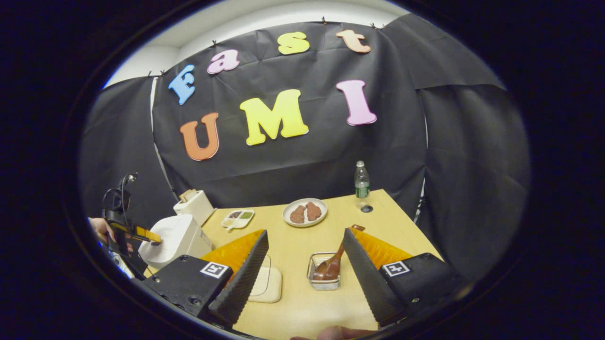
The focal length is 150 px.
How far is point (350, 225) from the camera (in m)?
0.53
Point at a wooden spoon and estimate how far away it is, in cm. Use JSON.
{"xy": [328, 268], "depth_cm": 27.7}
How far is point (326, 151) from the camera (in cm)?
80.5
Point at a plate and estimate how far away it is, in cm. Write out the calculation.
Pixel: (301, 202)
Edge pixels: (282, 214), (327, 210)
Size in pixels = sqrt((327 - 282)**2 + (214 - 210)**2) = 45 px
Real size ~ 20.5 cm
Distance = focal length * real size / size in pixels = 150 * 20.5 / 45 = 68.3 cm
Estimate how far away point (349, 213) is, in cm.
60.5
